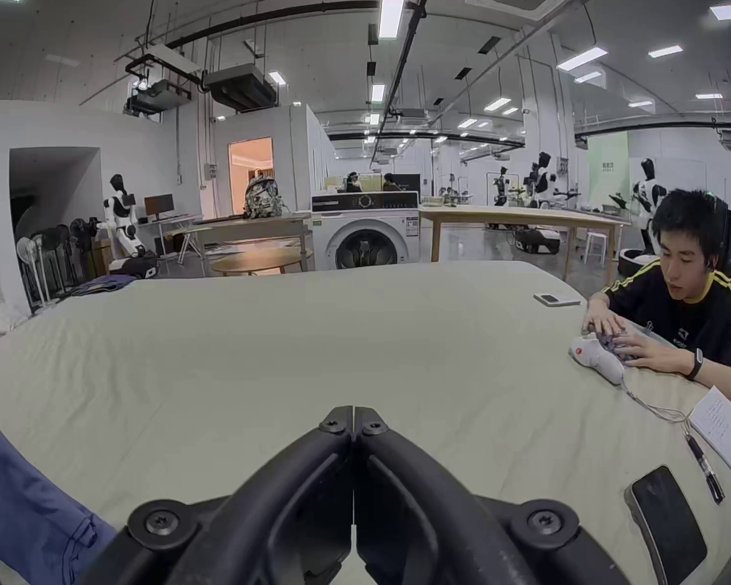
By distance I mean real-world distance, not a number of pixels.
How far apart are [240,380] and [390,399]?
244mm

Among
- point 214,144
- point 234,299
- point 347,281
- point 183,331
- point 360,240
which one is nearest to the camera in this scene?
point 183,331

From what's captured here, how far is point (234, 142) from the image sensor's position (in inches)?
211.58

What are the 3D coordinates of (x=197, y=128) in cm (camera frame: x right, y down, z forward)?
(-360.1, -355.9, 456.9)

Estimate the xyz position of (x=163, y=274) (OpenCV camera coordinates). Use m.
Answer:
(-3.007, -0.256, 3.407)

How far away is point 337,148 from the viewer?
730.9cm

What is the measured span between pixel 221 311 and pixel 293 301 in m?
0.20

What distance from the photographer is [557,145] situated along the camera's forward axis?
471.7cm

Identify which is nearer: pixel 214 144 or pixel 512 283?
pixel 512 283

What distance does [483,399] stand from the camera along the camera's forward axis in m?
0.35

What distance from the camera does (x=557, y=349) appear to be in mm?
446

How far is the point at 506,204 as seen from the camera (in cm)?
583.6

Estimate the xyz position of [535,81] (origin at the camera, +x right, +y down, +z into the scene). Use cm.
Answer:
(397.1, -477.1, 433.6)

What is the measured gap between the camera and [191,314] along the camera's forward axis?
0.65m

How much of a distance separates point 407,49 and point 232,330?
5.64m

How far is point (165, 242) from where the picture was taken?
4.39m

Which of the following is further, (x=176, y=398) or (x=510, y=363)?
(x=510, y=363)

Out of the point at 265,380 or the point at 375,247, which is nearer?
the point at 265,380

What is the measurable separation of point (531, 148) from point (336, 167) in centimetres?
528.6

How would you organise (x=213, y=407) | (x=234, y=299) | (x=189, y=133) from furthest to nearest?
1. (x=189, y=133)
2. (x=234, y=299)
3. (x=213, y=407)

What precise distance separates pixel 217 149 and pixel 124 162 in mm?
2383

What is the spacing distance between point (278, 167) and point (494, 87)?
250.42 inches

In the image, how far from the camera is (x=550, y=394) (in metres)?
0.34
